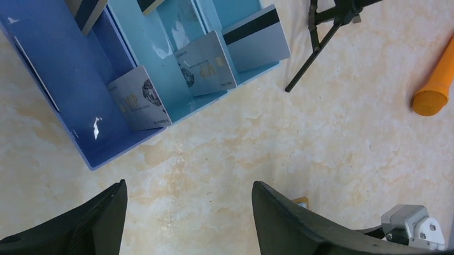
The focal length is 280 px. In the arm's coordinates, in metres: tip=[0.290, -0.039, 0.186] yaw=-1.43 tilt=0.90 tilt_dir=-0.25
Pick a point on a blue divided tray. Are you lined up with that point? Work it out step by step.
Blue divided tray: at (78, 62)
Going straight down, the gripper lands at: (122, 161)
Error right in the image ≈ -0.044 m
Error up in the image ≈ 0.101 m
Image right, in the arm's axes = (cos(yaw), sin(yaw)) = (cos(-1.43), sin(-1.43)) = (0.140, -0.990)
Image up, in the arm's axes = (-sin(yaw), cos(yaw)) = (0.990, 0.140)
Move = error right × image right + error up × image up = -0.044 × (0.140, -0.990) + 0.101 × (0.990, 0.140) = (0.094, 0.058) m
Goal = tip + move = (0.290, -0.039) + (0.094, 0.058) = (0.384, 0.019) m
Distance to move = √(0.094² + 0.058²) = 0.110 m
Lined up (within 0.02 m)? 0.110 ≥ 0.02, so no
